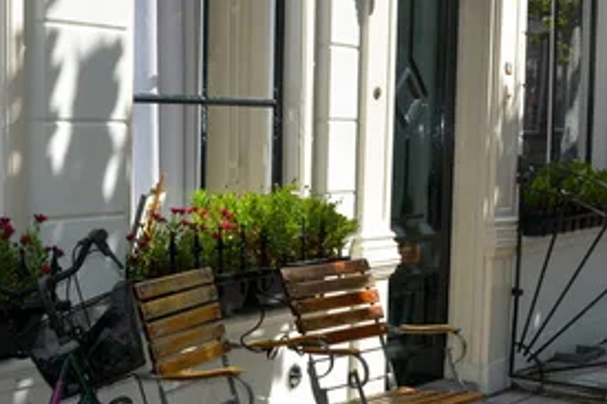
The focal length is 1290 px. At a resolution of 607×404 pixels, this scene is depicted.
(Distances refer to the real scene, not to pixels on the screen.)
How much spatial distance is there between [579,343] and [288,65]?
3.58m

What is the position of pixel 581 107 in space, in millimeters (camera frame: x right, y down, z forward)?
(1907, -646, 9052)

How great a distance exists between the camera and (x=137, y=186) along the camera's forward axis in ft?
18.1

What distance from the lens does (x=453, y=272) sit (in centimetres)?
770

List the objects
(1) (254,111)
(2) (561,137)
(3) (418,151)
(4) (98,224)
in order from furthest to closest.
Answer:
(2) (561,137)
(3) (418,151)
(1) (254,111)
(4) (98,224)

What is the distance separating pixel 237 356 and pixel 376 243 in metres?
1.16

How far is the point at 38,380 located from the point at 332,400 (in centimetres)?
201

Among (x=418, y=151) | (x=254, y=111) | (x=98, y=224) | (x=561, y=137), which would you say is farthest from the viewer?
(x=561, y=137)

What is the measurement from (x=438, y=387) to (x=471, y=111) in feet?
5.31

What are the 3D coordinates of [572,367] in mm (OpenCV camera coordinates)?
(1589, 981, 7662)

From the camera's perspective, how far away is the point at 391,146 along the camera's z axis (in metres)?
6.68

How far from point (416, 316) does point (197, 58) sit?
2376 millimetres

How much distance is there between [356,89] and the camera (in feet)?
20.9

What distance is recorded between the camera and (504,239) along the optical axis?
25.0 ft

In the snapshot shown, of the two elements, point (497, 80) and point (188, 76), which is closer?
point (188, 76)

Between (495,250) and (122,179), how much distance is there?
3.13 metres

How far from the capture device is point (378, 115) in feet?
21.3

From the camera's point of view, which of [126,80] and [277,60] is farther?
[277,60]

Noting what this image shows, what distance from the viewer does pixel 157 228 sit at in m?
5.24

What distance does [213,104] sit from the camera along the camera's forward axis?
582 centimetres

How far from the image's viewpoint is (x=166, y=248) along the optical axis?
5.17m

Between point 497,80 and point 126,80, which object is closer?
point 126,80

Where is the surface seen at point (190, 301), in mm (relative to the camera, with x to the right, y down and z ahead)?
(-425, 375, 4832)
